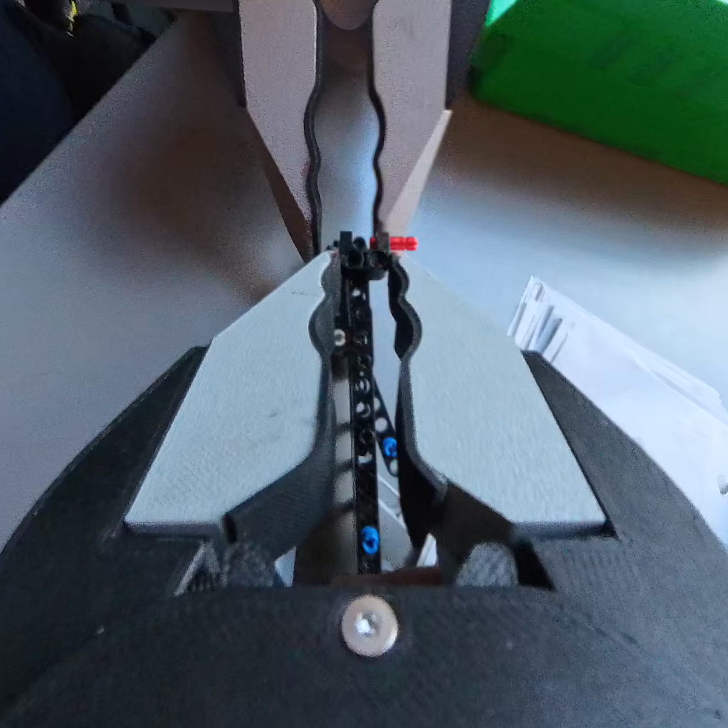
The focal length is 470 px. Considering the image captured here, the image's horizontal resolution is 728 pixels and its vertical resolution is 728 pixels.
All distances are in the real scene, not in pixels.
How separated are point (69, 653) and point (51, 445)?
0.153 m

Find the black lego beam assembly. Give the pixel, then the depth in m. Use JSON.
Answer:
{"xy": [367, 410], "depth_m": 0.148}

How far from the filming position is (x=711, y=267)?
0.274 m

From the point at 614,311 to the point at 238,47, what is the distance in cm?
22.2

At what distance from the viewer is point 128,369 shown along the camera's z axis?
7.52 inches

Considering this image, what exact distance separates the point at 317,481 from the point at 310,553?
14.0 cm

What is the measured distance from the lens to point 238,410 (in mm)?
83

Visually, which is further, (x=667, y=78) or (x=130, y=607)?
(x=667, y=78)

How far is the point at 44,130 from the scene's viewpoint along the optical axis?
287mm

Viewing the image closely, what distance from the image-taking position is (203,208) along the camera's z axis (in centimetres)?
20.5

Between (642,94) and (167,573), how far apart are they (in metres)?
0.274

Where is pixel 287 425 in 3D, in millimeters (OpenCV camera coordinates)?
(-13, 10, 80)

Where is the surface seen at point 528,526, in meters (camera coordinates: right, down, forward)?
(0.022, 0.021, 0.067)

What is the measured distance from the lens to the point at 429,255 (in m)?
0.230

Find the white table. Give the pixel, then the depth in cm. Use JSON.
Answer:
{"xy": [49, 288], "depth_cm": 18.7}

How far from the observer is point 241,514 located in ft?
0.223

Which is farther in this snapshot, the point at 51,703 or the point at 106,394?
the point at 106,394

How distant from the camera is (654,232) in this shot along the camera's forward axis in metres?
0.267
